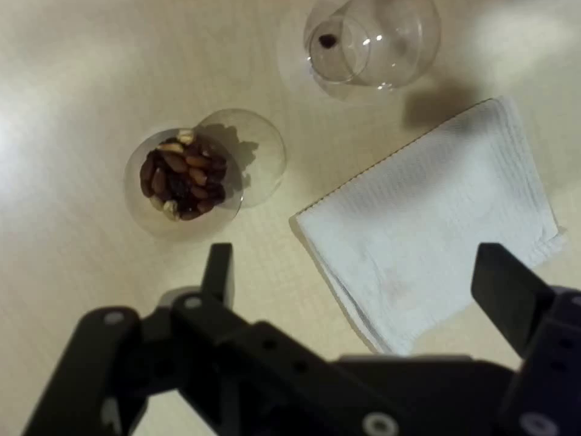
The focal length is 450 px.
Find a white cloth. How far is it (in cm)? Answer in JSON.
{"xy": [450, 196], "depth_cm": 42.8}
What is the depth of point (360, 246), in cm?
42.6
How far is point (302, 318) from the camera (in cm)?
45.4
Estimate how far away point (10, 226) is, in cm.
39.4
